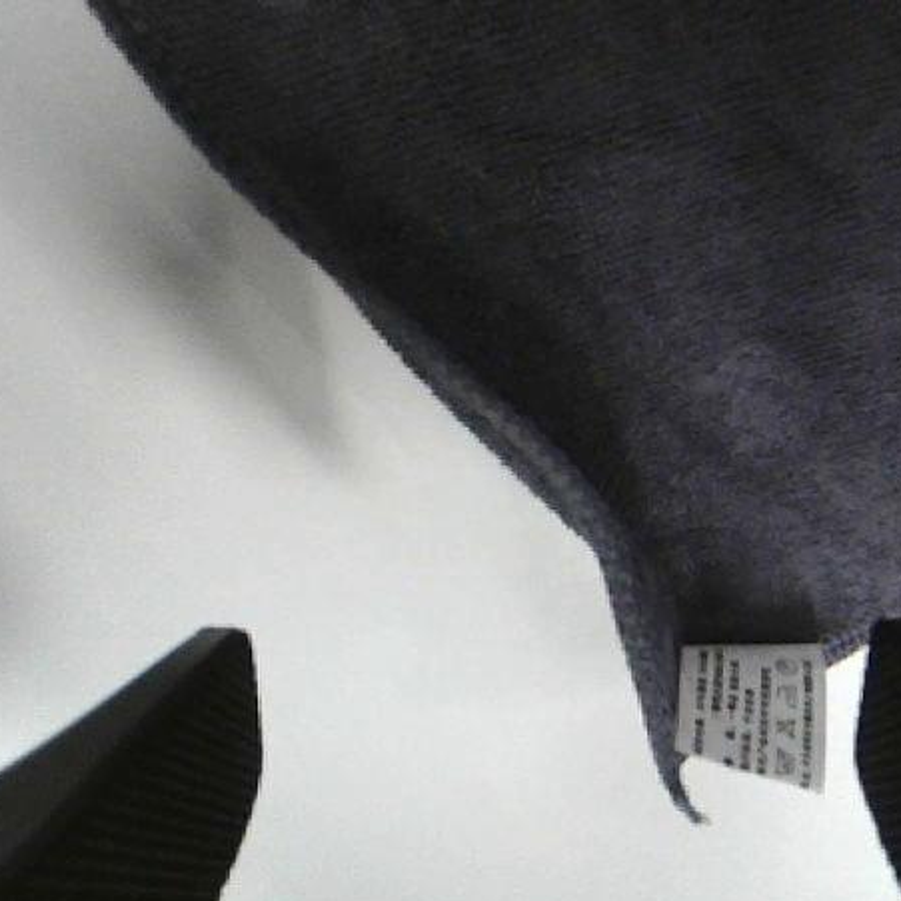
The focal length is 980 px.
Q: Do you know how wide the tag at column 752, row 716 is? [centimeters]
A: 2.5 centimetres
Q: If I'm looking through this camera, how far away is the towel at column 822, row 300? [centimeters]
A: 15.3 centimetres
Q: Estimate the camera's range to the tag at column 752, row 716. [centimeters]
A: 17.4 centimetres
